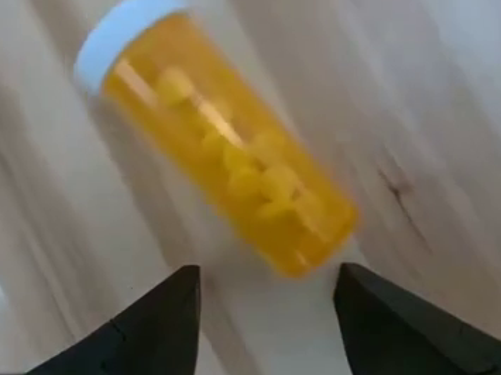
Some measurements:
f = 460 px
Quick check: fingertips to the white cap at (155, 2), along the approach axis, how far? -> About 1.5 cm.
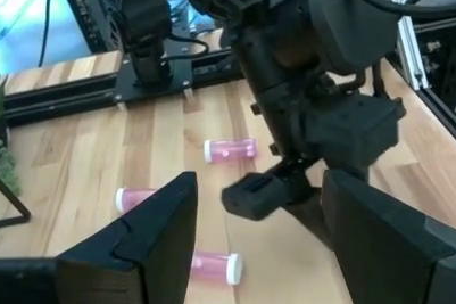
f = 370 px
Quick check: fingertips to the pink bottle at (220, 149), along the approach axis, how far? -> About 32.0 cm.
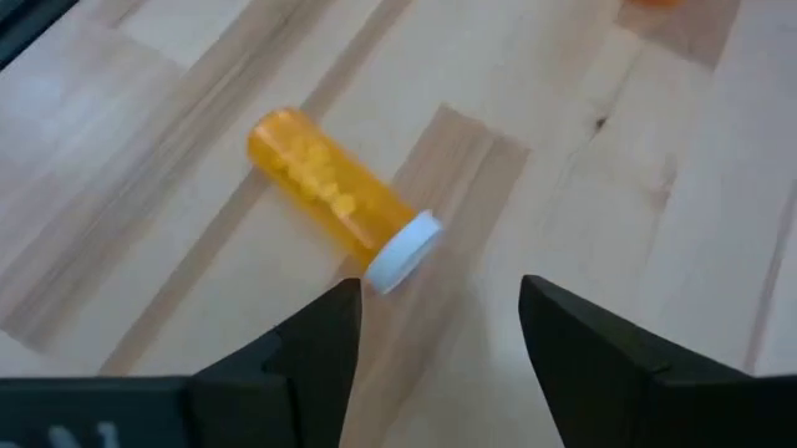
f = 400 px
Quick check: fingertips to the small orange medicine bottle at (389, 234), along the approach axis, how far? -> About 1.3 cm.
